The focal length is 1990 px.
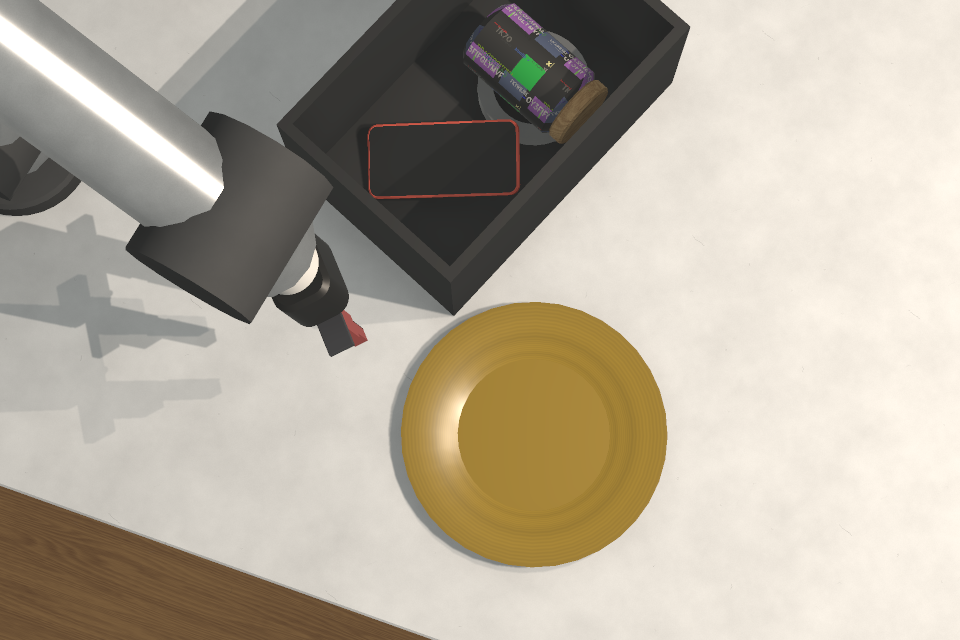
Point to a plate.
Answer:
(534,434)

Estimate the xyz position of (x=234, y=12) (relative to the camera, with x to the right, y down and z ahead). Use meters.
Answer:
(-0.231, -0.289, 1.867)

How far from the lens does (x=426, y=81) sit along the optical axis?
1852mm

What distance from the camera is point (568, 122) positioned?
175.3cm

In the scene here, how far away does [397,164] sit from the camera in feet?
5.974

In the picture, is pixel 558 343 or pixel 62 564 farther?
pixel 62 564

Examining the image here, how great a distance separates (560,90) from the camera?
1750mm

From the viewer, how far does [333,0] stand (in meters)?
1.868

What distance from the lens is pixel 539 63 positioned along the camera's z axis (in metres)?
1.754

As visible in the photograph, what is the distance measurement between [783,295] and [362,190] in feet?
1.368

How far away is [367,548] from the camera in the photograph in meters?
1.785

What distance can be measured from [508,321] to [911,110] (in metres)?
0.426

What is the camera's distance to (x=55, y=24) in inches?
51.11

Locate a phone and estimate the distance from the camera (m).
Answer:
(444, 159), 1.811 m

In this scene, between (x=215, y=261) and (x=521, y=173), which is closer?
(x=215, y=261)

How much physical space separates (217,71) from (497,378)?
1.281 feet

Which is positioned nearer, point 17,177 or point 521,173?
point 17,177

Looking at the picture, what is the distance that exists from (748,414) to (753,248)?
15.4 cm

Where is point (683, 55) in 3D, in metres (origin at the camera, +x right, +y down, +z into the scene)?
(0.190, -0.247, 1.858)
